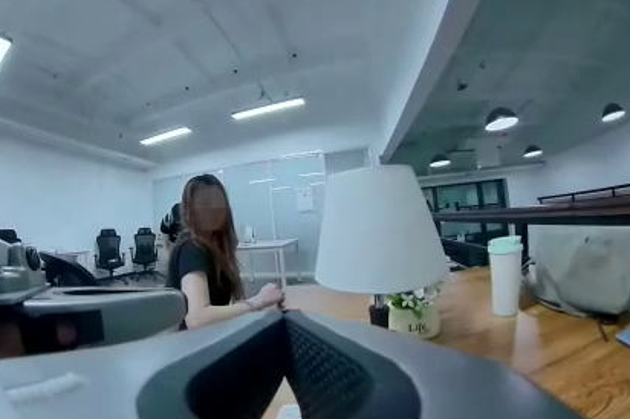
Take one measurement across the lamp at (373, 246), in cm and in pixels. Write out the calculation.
Physical size ~ 16.9 cm
Opposite edges: (350, 171), (388, 294)
Size in pixels = sqrt((388 - 350)**2 + (294 - 171)**2) = 129 px
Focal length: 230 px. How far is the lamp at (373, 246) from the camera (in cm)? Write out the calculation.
Depth = focal length * physical size / size in pixels = 230 * 16.9 / 129 = 30.1 cm
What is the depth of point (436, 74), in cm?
160.9
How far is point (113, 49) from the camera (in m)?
2.593
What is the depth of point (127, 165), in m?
4.909
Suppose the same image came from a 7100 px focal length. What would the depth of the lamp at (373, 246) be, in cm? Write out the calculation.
Depth = focal length * physical size / size in pixels = 7100 * 16.9 / 129 = 930.2 cm
